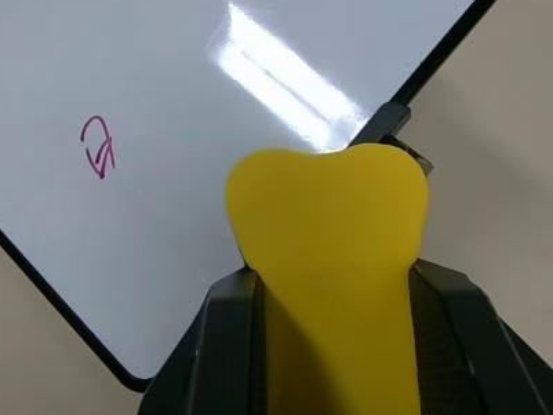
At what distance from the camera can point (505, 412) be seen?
6.1 centimetres

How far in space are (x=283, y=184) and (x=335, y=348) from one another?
0.098ft

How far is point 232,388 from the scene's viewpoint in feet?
0.211

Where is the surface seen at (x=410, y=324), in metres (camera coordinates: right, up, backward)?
(0.023, -0.020, -0.093)

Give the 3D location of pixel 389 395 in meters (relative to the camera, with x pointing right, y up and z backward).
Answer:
(0.019, -0.031, -0.089)

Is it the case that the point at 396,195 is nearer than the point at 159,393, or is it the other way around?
the point at 159,393

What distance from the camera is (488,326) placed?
70 millimetres

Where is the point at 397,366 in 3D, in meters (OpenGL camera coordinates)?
(0.020, -0.027, -0.090)

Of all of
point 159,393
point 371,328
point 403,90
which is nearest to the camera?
point 159,393

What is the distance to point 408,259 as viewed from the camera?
3.75 inches

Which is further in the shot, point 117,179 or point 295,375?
point 117,179

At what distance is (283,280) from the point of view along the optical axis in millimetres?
93

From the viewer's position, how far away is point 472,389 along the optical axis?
0.065m

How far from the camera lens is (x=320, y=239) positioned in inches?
3.70

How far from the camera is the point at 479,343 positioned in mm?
68

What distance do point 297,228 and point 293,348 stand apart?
0.067 ft

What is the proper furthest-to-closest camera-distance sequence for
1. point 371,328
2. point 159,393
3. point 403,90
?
point 403,90 → point 371,328 → point 159,393

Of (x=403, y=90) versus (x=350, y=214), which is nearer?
(x=350, y=214)

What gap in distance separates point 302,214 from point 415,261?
0.022 meters

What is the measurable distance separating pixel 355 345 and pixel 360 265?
0.54 inches

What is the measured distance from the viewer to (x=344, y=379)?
3.53 inches

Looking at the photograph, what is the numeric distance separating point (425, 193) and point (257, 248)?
0.032 metres
